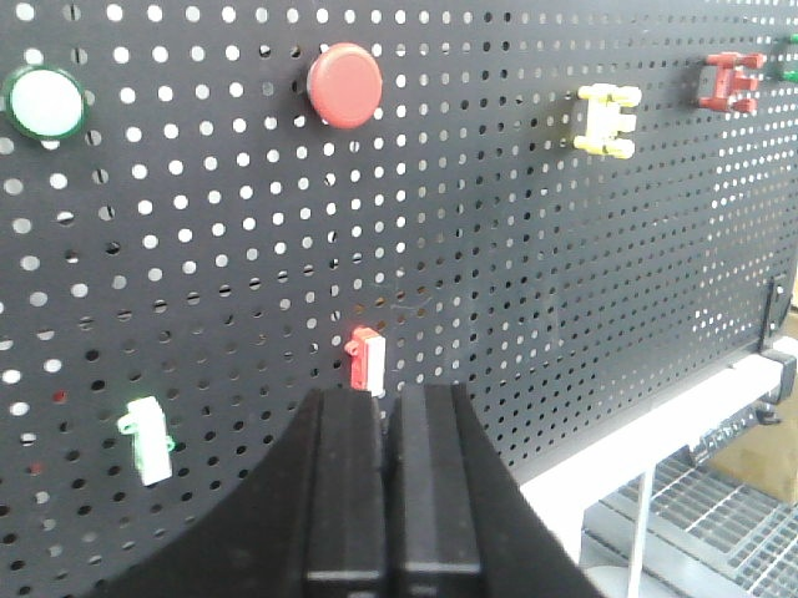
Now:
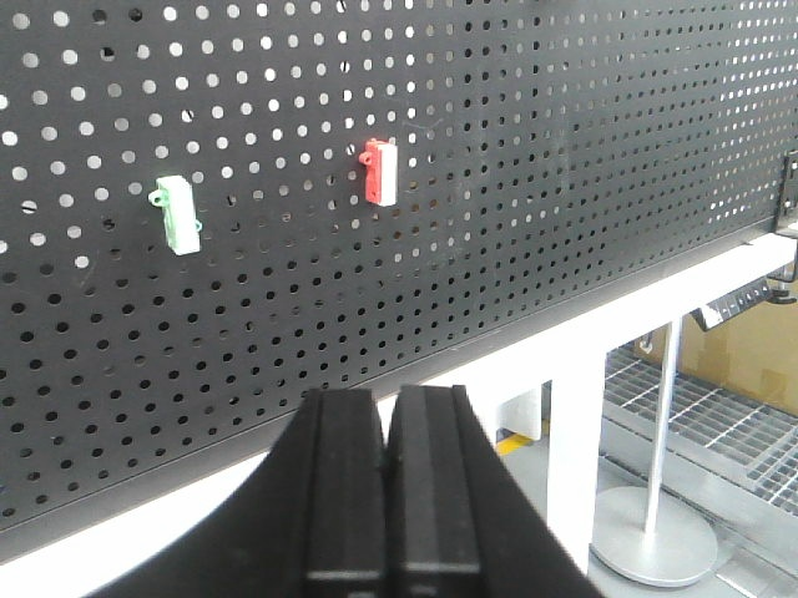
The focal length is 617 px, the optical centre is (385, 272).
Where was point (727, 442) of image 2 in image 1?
[707, 526]
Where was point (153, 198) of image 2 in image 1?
[123, 426]
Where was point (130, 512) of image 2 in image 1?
out of view
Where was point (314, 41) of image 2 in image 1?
[302, 244]
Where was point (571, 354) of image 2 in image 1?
[560, 508]
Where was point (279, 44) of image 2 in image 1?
[265, 252]
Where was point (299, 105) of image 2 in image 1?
[284, 306]
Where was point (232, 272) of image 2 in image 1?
[206, 480]
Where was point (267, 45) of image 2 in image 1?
[252, 255]
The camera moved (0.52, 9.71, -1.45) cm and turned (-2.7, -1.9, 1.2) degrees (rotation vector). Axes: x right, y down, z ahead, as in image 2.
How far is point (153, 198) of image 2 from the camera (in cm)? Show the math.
In image 1: (123, 426)
Lens distortion: small
Corrected for the turn = (123, 426) rotated by (2.7, 1.9, -1.2) degrees = (152, 399)
Shift in y = 399 - 198 = 201 px
Pixels from centre = 399 - 272 = 127 px
Depth = (focal length * move down - pixels from centre * move ahead) / shift = (617 * 9.71 - 127 * (-1.45)) / 201 = (5991.07 - (-184.15)) / 201 = 6175.22 / 201 = 30.7 cm
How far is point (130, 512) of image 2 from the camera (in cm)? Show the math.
In image 1: out of view, so can't triangulate
Depth by eye ≈ 36.5 cm
